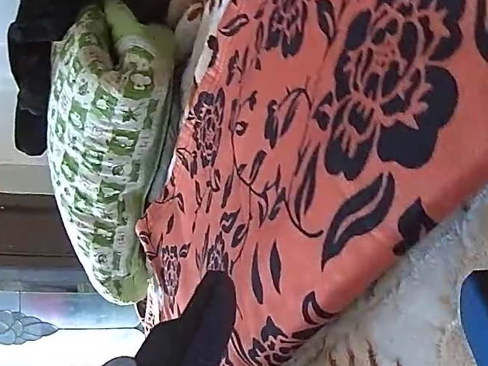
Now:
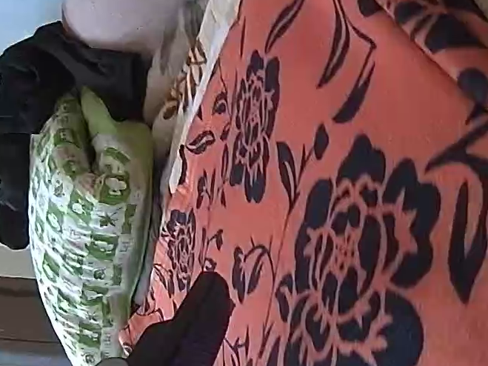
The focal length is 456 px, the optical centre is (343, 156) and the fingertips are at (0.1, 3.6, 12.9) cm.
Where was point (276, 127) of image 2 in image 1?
out of view
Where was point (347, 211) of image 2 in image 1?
[386, 25]
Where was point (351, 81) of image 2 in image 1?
out of view
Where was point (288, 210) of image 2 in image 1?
[326, 48]
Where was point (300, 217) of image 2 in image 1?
[339, 47]
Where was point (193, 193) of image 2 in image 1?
[223, 72]
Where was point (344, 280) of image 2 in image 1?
[386, 72]
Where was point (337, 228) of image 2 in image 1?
[376, 40]
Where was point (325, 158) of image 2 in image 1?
out of view
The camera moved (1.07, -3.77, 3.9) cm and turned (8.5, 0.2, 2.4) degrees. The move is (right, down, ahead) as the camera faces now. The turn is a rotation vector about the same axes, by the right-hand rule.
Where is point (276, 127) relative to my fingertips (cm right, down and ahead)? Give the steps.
Match in image 1: out of view, so can't triangulate
Depth ≈ 18.4 cm
Right of the camera = (x - centre x) * depth / focal length = (276 - 343) * 18.4 / 456 = -2.7 cm
Down from the camera = (y - centre y) * depth / focal length = (127 - 156) * 18.4 / 456 = -1.2 cm
From the fingertips = (right, down, depth) - fingertips = (-2.7, -1.2, 18.4) - (0.1, 3.6, 12.9) = (-2.8, -4.8, 5.5) cm
Would closing now pinch that exact spot? no
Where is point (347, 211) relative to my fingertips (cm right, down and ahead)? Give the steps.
Match in image 1: (386, 25)
Lens distortion: small
Without the rotation = (386, 25) rotated by (-8.5, -0.2, -2.4) degrees = (379, 94)
Shift in y = 94 - 211 = -117 px
Pixels from centre = 94 - 156 = -62 px
Depth = (focal length * move down - pixels from centre * move ahead) / shift = (456 * (-3.77) - (-62) * 3.9) / (-117) = (-1719.12 - (-241.8)) / (-117) = -1477.32 / (-117) = 12.6 cm
Right of the camera = (x - centre x) * depth / focal length = (347 - 343) * 12.6 / 456 = 0.1 cm
Down from the camera = (y - centre y) * depth / focal length = (211 - 156) * 12.6 / 456 = 1.5 cm
From the fingertips = (right, down, depth) - fingertips = (0.1, 1.5, 12.6) - (0.1, 3.6, 12.9) = (0.0, -2.1, -0.3) cm
Would closing now pinch that exact spot? no
